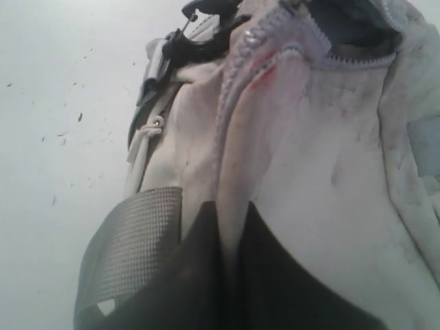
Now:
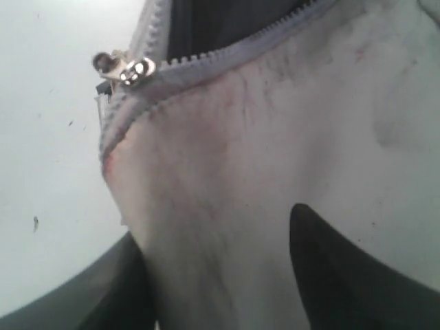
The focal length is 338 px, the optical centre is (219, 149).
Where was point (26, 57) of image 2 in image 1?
out of view
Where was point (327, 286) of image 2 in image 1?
on the gripper
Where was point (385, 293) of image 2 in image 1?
on the gripper
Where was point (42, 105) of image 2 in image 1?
out of view
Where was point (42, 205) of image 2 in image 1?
out of view
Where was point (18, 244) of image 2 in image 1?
out of view
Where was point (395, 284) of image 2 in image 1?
on the gripper
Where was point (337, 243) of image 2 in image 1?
on the gripper
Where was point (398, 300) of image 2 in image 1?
on the gripper
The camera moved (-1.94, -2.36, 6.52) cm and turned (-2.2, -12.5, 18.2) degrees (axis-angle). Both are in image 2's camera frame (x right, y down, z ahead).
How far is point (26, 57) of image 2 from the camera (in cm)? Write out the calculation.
Same point in image 1: out of view, so can't triangulate
Estimated depth ≈ 32.7 cm
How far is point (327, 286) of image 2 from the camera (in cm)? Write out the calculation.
Same point in image 1: it moves with the camera, so can't triangulate
Estimated depth ≈ 8.3 cm
